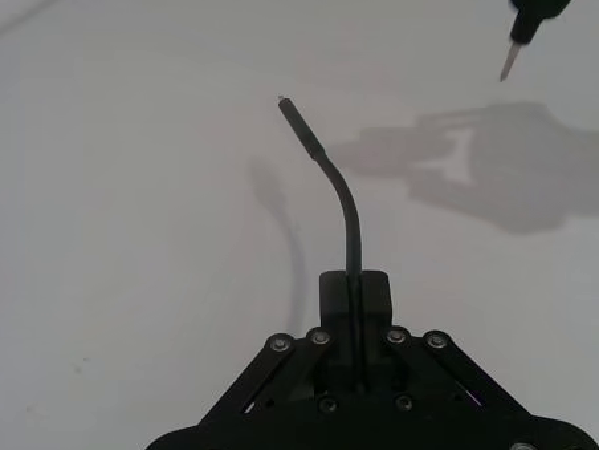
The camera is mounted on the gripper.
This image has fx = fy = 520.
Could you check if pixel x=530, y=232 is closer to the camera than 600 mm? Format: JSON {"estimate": true}
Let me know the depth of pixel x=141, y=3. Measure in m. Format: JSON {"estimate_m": 0.453}
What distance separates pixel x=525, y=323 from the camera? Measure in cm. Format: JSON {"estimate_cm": 20.3}
